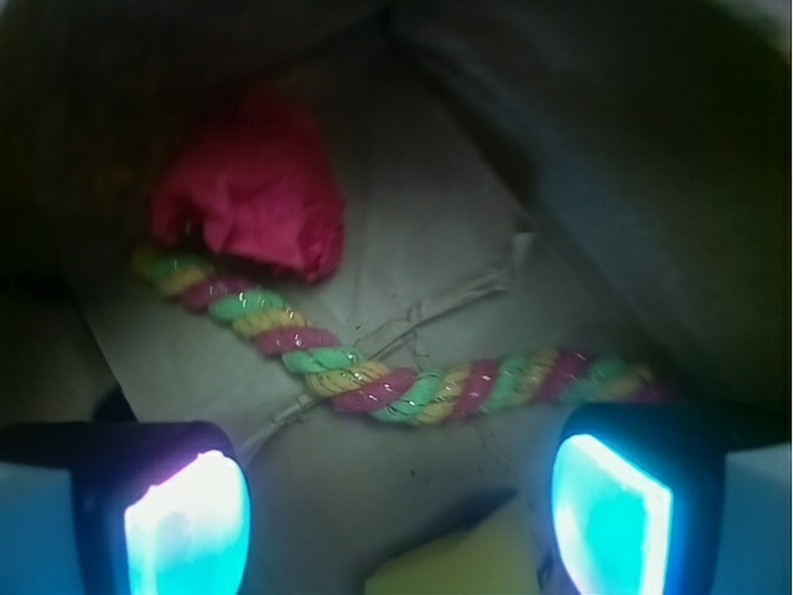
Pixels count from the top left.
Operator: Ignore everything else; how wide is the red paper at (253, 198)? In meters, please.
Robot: Approx. 0.049 meters
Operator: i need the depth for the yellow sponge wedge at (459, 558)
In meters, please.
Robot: Approx. 0.124 meters
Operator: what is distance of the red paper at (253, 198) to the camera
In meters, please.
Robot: Approx. 0.108 meters
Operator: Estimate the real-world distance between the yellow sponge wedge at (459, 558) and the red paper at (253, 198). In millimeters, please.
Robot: Approx. 123 millimeters
